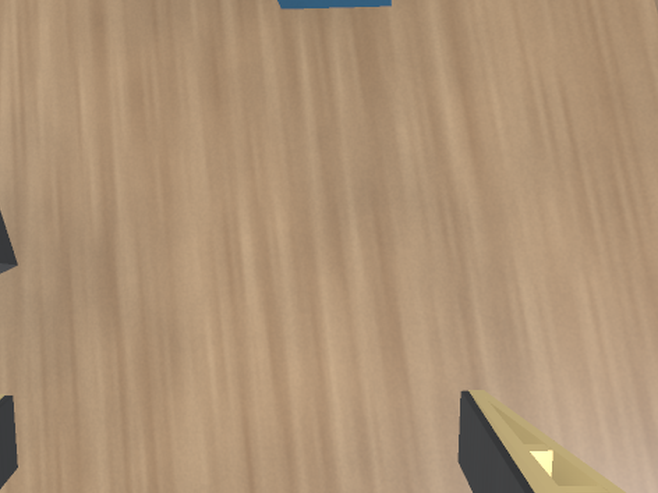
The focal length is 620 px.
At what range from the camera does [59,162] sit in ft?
0.532

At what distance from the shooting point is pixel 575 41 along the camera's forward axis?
144 millimetres

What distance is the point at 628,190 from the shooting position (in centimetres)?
13.9

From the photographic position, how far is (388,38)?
151mm

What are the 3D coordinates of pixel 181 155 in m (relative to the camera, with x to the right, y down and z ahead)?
(-0.038, -0.023, 0.157)

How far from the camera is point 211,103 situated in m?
0.157

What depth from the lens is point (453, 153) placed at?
146mm

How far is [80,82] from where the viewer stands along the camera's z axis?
0.164 m

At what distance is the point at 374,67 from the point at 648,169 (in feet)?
0.219

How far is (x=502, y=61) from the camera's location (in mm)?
146

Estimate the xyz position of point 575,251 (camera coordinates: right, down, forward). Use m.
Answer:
(0.055, 0.001, 0.140)

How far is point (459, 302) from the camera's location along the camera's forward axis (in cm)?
14.3

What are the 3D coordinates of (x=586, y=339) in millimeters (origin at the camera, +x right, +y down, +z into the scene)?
(56, 20, 138)

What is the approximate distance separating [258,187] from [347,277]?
0.103ft

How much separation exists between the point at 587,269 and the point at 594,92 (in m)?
0.041
